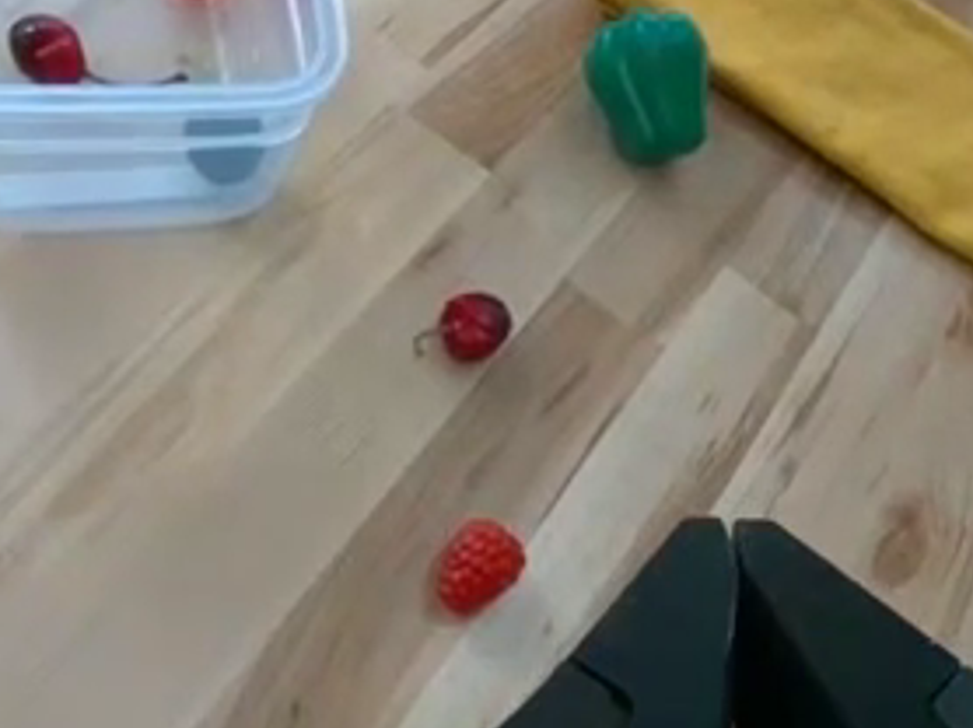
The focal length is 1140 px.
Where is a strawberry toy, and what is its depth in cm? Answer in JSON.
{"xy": [484, 558], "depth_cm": 32.7}
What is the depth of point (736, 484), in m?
0.390
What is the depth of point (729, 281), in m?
0.428
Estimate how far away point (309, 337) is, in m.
0.359
